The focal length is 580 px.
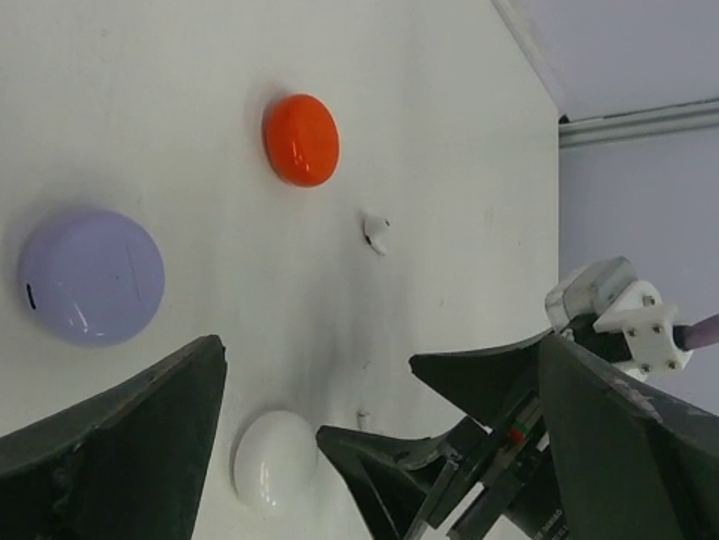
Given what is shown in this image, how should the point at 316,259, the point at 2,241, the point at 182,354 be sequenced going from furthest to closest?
the point at 316,259 → the point at 2,241 → the point at 182,354

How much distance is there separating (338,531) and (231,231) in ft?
0.63

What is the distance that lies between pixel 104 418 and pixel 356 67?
330 millimetres

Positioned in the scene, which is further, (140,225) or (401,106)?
(401,106)

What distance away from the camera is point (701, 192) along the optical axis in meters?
0.79

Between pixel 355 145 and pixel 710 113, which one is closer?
pixel 355 145

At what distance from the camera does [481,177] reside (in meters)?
0.57

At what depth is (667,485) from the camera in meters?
0.08

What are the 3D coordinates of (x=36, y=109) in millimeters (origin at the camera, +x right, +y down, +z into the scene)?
(-112, -56, 205)

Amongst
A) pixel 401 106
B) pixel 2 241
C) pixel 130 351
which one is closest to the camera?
pixel 2 241

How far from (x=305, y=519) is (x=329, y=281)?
0.13 meters

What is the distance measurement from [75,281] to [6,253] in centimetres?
2.3

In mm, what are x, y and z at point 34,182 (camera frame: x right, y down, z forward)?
(-112, -30, 204)

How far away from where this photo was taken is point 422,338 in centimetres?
44.7

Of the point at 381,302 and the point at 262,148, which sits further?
the point at 381,302

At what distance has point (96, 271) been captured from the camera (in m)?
0.20

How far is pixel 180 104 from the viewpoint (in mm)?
259

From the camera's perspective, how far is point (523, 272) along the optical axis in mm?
674

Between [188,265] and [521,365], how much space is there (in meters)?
0.18

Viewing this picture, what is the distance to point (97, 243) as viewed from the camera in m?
0.21

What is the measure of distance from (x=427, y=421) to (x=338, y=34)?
0.29m

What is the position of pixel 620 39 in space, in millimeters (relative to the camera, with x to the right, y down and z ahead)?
(308, -273, 667)

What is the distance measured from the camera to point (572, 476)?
0.12 meters
